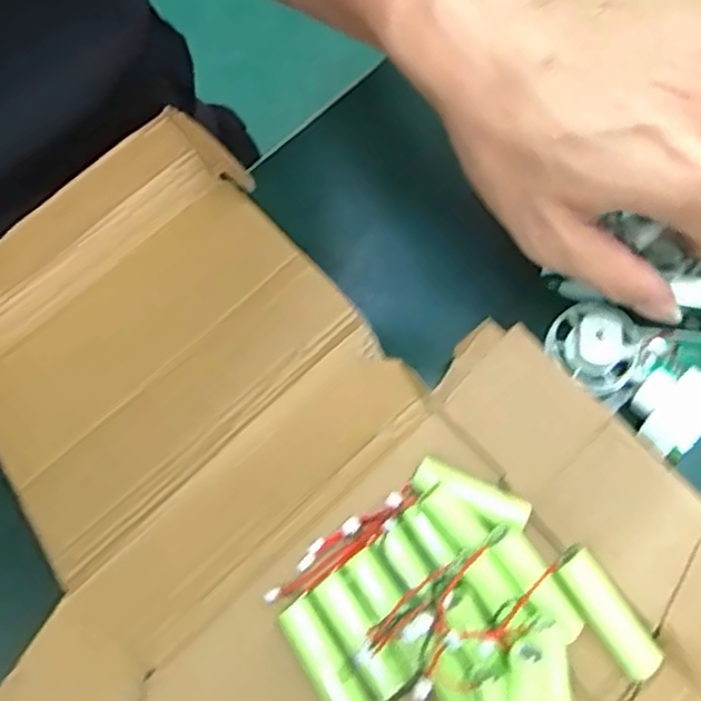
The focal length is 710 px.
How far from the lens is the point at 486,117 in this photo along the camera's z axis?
0.793ft

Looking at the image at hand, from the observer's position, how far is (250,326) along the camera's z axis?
1.088 ft

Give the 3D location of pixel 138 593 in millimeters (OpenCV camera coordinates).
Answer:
(-85, 98, 305)

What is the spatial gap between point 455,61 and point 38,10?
16.1 cm

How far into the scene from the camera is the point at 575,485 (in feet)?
0.981

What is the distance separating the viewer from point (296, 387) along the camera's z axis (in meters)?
0.318

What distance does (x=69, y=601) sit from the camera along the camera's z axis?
29.2 cm

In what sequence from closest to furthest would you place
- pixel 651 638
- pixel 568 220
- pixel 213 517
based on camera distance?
pixel 568 220 < pixel 651 638 < pixel 213 517

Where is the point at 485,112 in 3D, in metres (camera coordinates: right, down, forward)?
(0.048, -0.084, 0.242)

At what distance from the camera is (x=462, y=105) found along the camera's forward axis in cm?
24.6

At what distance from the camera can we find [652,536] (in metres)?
0.285

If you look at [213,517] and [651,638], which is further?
[213,517]

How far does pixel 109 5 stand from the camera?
0.286 metres

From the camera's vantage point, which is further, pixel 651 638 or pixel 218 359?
pixel 218 359

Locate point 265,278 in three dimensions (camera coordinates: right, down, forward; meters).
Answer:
(-0.040, -0.034, 0.338)

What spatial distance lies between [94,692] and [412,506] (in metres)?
0.137

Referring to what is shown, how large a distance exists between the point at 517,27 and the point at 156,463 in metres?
0.231

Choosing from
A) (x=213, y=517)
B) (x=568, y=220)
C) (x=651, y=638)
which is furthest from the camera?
(x=213, y=517)

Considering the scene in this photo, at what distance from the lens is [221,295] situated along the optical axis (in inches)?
13.45

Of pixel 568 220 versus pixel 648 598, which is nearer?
pixel 568 220

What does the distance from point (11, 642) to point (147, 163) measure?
219 mm

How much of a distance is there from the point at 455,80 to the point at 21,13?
16.6 centimetres
